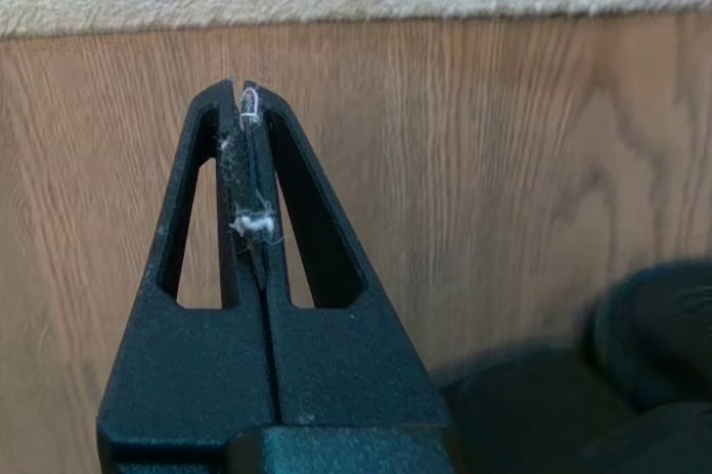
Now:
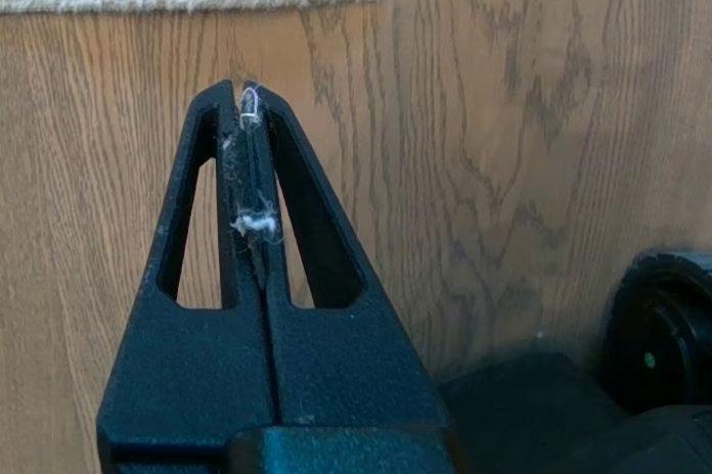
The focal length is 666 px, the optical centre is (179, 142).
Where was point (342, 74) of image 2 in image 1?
[708, 73]
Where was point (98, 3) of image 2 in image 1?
[491, 8]
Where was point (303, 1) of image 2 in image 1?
[706, 1]
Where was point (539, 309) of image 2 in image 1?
out of view
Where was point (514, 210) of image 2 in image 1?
out of view
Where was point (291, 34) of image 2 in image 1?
[663, 34]
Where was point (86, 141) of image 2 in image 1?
[431, 146]
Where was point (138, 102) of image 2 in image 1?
[492, 106]
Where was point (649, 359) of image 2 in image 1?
out of view
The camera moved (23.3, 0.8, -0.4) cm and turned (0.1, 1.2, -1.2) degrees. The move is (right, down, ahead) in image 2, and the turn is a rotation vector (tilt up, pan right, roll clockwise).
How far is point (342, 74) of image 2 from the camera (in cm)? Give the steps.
Same point in image 1: (708, 73)
Lens distortion: too large to triangulate
Depth: about 44.5 cm
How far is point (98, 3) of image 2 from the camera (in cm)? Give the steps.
Same point in image 1: (491, 8)
Lens distortion: small
Without the rotation = (491, 8) rotated by (-0.1, -1.2, 1.2) degrees = (477, 17)
Disparity in x = 477 - 98 = 379 px
Pixels from centre = 477 - 179 = 298 px
Depth = (focal length * move right - pixels from centre * move ahead) / disparity = (666 * 23.3 - 298 * (-0.4)) / 379 = (15517.8 - (-119.2)) / 379 = 15637 / 379 = 41.3 cm
